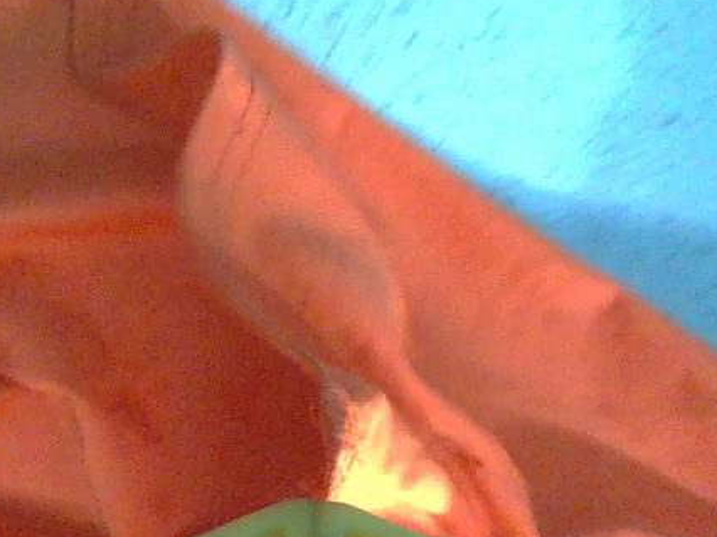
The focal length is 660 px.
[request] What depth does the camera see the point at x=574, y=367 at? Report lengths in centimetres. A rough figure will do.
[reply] 29 centimetres
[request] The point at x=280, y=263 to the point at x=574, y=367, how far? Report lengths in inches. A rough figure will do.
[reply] 6 inches
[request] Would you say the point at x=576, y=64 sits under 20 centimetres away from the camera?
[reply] nope
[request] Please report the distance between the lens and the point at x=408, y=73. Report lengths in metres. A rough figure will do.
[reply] 0.24 metres
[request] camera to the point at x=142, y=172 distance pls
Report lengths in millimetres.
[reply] 192 millimetres
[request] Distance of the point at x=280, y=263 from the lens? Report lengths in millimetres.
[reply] 202 millimetres
